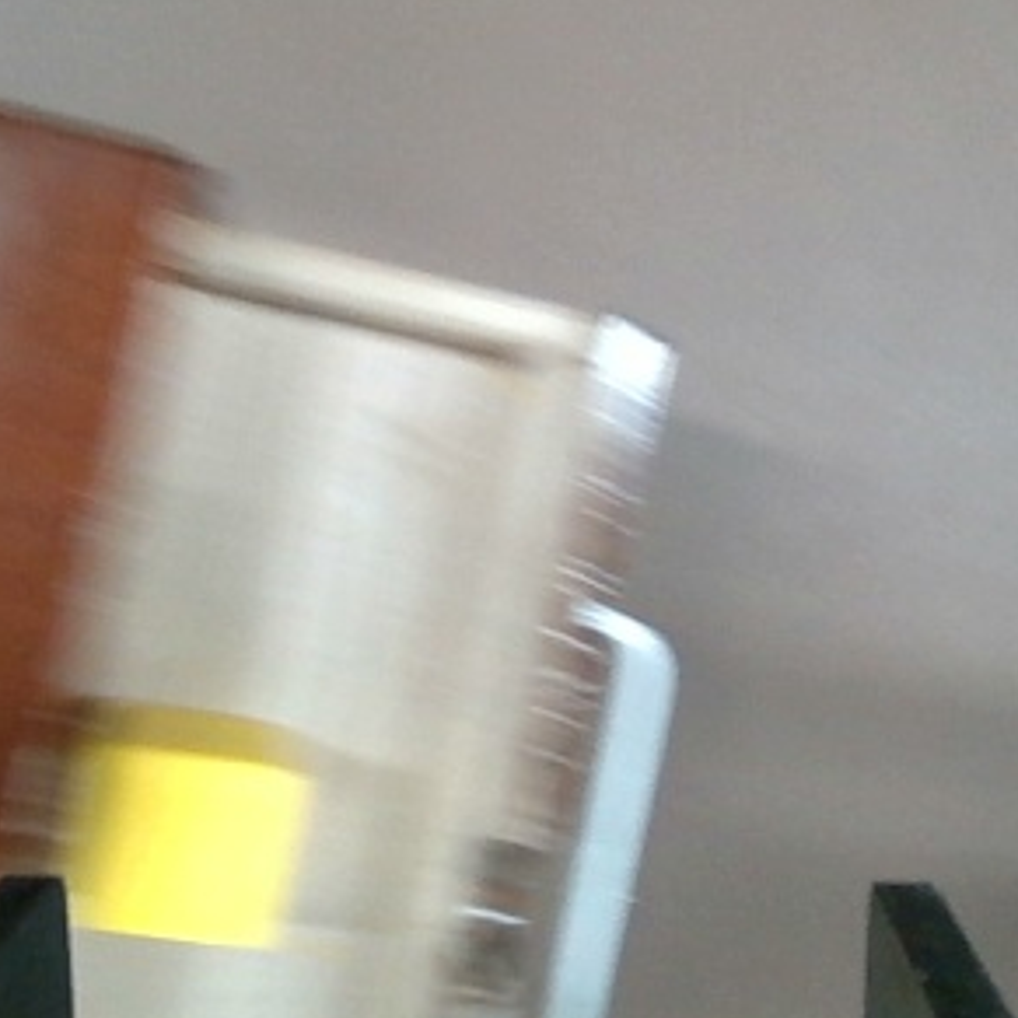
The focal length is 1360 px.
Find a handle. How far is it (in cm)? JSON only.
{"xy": [638, 697], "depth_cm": 54.7}
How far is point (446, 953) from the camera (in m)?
0.39
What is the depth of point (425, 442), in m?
0.41
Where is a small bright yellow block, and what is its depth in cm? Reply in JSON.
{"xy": [187, 809], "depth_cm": 36.8}
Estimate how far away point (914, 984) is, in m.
0.13
